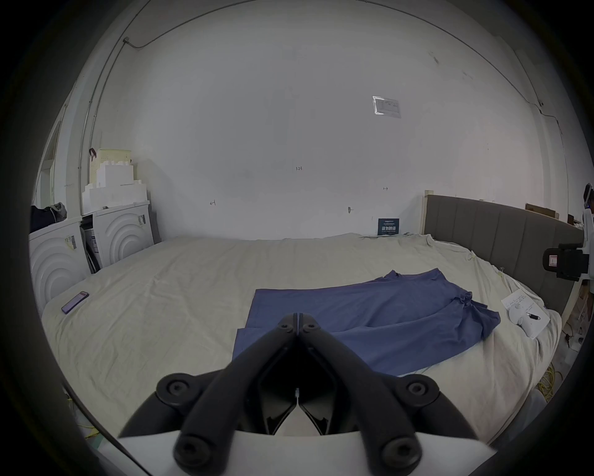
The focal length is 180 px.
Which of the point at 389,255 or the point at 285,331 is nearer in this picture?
the point at 285,331

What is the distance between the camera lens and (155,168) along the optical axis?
1119mm

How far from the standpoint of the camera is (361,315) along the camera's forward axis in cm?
39.9

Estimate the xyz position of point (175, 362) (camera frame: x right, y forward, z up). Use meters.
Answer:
(-0.249, 0.241, -0.253)

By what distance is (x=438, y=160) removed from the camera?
101.5 centimetres

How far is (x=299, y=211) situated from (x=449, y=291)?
975 millimetres

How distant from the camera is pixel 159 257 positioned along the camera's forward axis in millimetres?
785

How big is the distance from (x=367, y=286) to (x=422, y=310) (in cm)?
19.1

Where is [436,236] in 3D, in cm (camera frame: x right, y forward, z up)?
(90.2, 90.7, 1.1)

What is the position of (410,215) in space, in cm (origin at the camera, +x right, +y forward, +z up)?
(85.6, 114.9, 17.3)

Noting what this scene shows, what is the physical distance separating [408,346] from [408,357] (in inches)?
1.26

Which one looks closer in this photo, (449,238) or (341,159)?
(449,238)

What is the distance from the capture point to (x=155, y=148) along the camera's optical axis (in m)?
1.070

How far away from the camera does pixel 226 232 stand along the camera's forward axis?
1.240 metres

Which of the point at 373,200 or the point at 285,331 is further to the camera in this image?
the point at 373,200

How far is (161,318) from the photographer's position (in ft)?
1.167

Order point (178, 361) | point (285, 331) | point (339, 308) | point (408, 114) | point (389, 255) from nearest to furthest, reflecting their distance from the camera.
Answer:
point (285, 331)
point (178, 361)
point (339, 308)
point (389, 255)
point (408, 114)

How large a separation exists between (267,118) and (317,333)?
4.263 feet

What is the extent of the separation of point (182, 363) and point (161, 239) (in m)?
1.469

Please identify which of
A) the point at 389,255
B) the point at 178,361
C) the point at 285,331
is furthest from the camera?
the point at 389,255

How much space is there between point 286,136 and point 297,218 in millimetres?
573

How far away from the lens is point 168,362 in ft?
0.770

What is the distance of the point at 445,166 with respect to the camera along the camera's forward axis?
102.1cm
